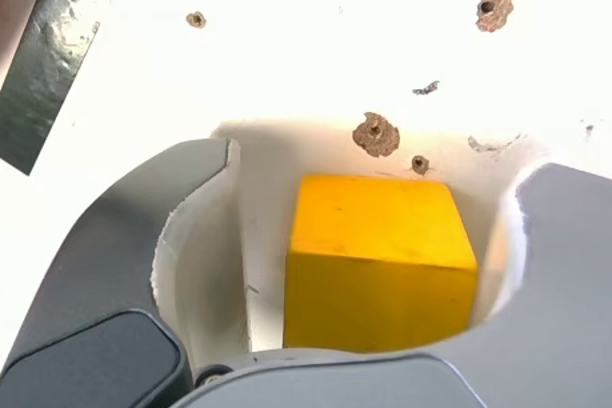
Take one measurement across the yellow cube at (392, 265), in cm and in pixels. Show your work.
True size ~ 3.9 cm
Endpoints: (285, 260), (477, 270)
Size in the image = sqrt((477 - 285)**2 + (270 - 260)**2) = 192 px
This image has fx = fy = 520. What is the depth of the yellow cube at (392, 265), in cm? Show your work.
Distance from the camera = focal length * true size / size in the image = 520 * 3.9 / 192 = 10.6 cm
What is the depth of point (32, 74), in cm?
15.0
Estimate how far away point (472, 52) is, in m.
0.125
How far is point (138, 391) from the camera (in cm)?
6.4
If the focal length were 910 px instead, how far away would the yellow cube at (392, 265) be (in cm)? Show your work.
Distance from the camera = focal length * true size / size in the image = 910 * 3.9 / 192 = 18.5 cm
